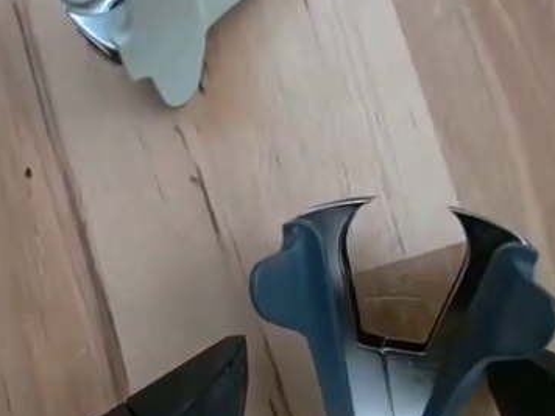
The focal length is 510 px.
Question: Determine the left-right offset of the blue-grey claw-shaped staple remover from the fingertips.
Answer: From here, 0.1 inches to the right.

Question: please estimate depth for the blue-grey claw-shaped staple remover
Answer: Estimated at 3.9 inches.

